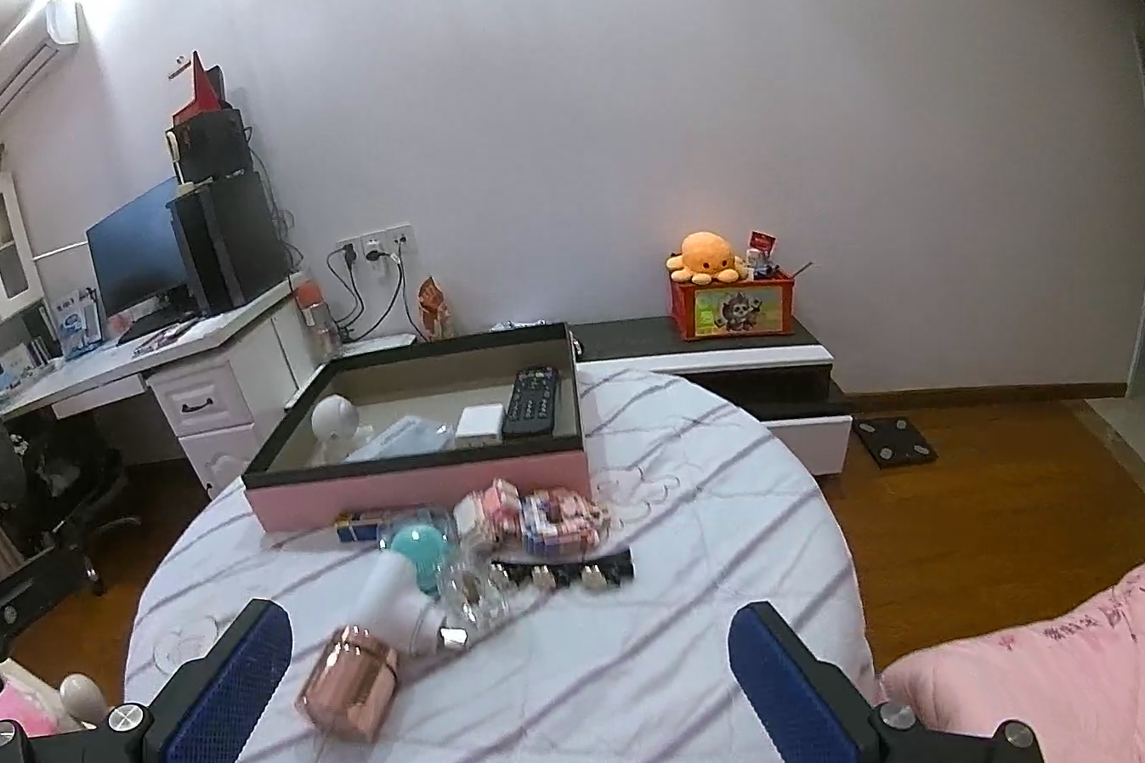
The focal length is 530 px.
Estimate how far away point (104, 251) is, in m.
1.359
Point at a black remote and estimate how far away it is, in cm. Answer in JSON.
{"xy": [532, 403], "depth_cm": 48.5}
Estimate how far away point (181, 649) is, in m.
0.318
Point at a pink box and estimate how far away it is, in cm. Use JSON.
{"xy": [428, 380], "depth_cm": 59.2}
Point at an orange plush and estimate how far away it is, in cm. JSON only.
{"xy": [707, 257], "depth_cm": 120.7}
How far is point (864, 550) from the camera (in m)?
1.086
